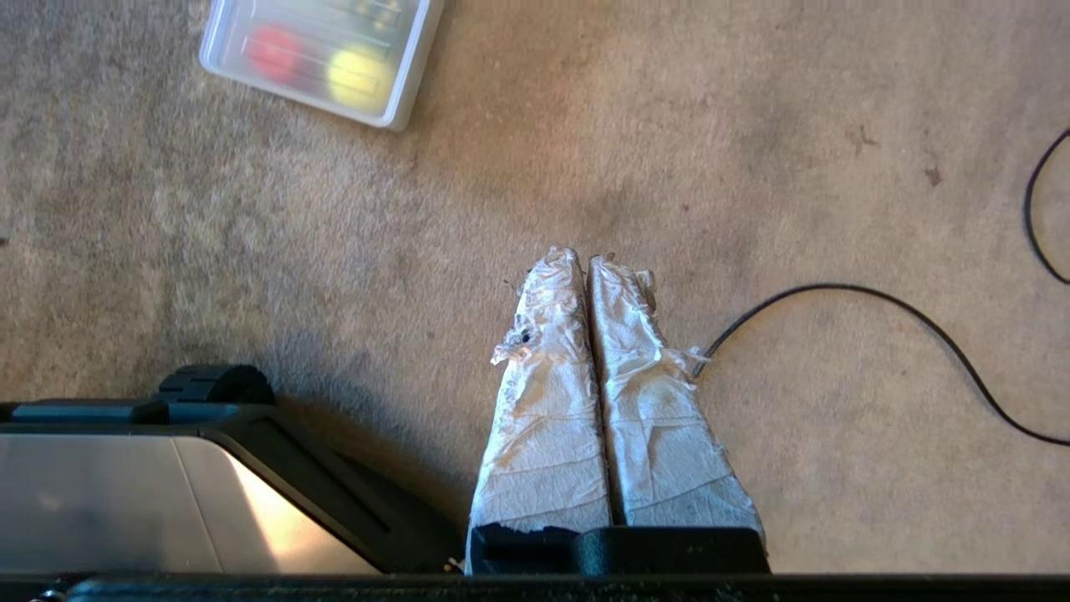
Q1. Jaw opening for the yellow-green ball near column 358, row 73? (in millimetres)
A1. 63 mm

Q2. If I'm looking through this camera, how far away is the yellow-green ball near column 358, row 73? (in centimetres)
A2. 49.8 cm

